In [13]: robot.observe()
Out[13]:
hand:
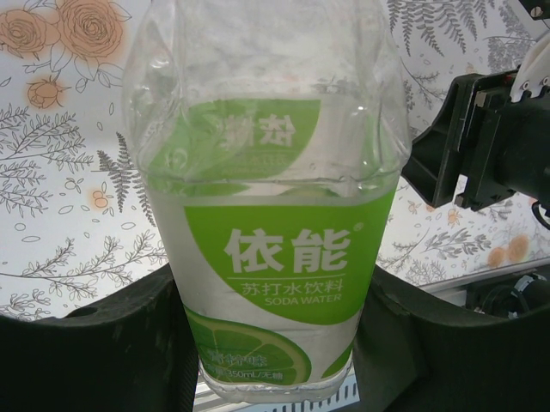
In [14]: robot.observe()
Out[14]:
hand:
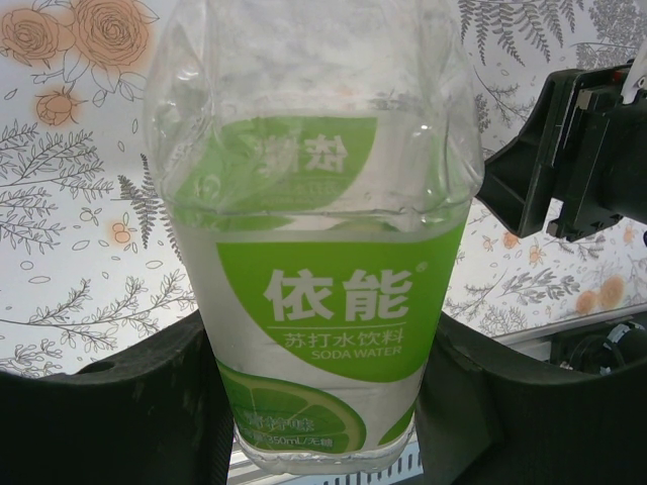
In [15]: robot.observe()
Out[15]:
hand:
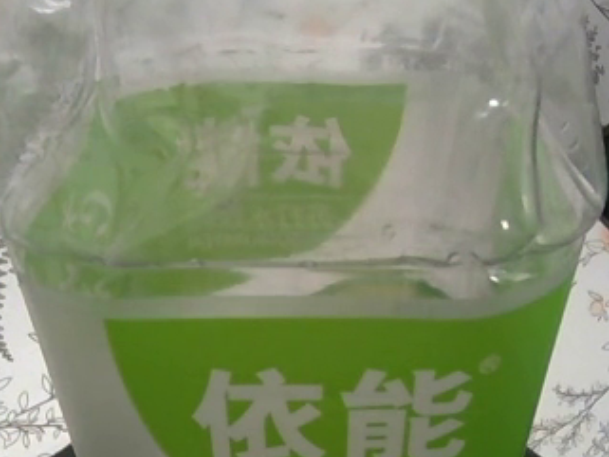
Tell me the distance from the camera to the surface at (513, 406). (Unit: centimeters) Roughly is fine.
Close to 7 cm.

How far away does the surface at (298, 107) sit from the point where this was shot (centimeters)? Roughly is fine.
7 cm or so.

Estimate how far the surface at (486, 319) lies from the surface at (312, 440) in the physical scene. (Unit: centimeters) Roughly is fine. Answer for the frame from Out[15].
Roughly 2 cm.

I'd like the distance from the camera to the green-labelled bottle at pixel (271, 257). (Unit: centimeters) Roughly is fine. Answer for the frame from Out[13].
It's about 7 cm away.

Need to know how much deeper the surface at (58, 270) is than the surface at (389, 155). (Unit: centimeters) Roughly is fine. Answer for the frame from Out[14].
18 cm, approximately.

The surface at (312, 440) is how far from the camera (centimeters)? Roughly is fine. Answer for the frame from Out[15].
It's 7 cm away.

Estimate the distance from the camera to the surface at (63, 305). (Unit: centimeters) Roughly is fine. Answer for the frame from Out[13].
Looks like 26 cm.

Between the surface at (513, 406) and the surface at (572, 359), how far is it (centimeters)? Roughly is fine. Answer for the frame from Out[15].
I get 31 cm.

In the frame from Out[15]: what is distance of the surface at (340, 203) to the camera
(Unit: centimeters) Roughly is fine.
Depth: 6 cm.

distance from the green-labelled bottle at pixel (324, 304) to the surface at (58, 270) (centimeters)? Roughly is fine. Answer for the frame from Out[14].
approx 24 cm

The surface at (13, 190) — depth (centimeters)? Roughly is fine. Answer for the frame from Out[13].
24 cm, roughly.

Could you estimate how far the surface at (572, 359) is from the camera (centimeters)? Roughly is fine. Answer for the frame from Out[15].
36 cm from the camera.

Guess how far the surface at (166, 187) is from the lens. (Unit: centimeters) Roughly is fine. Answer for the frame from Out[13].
It's 7 cm away.

